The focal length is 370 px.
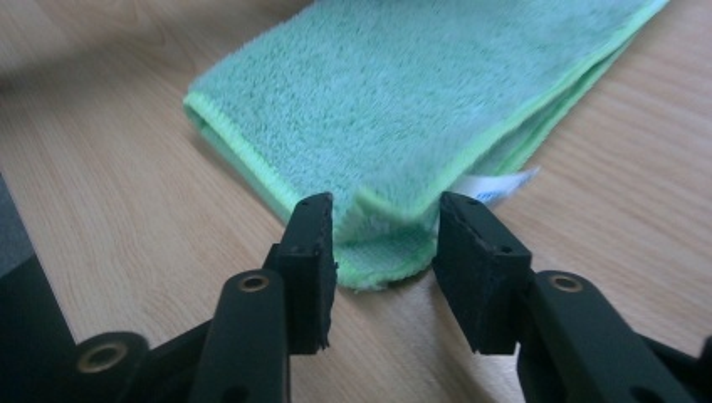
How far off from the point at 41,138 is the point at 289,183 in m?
0.14

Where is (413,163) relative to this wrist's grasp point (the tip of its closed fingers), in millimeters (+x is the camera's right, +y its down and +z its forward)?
(10, -18, 3)

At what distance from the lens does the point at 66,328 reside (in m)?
0.12

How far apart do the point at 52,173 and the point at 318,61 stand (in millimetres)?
129

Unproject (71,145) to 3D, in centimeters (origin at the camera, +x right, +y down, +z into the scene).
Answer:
(-13.3, -2.6, 17.0)

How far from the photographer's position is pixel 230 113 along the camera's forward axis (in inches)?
5.78

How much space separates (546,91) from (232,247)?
5.12 inches

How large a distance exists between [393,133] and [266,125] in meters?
0.05

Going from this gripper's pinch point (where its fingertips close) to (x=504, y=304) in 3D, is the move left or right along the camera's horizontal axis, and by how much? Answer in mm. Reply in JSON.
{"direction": "right", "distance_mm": 20}

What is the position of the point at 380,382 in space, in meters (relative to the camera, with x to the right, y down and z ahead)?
(0.007, 0.050, 0.100)

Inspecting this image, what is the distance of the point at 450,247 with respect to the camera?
8.7 centimetres

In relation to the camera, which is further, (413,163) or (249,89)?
(249,89)

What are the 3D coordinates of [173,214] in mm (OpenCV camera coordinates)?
(-70, 5, 140)

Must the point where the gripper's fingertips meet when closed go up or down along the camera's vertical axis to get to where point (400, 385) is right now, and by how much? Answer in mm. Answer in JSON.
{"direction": "down", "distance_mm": 44}

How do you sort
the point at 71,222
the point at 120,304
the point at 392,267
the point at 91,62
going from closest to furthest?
the point at 392,267 → the point at 120,304 → the point at 71,222 → the point at 91,62

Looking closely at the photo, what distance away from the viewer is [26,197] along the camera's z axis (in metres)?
0.16

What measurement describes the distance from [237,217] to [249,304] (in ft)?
0.26

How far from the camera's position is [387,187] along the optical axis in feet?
0.35

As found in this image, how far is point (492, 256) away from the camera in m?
0.07

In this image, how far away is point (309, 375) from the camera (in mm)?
103

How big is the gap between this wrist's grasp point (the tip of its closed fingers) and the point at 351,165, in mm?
33

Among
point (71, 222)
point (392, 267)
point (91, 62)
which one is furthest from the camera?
point (91, 62)

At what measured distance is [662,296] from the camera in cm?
10.2

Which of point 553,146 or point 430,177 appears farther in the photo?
point 553,146

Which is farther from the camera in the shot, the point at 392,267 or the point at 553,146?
the point at 553,146

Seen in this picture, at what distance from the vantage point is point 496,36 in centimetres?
16.6

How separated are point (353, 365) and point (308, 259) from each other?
0.05 metres
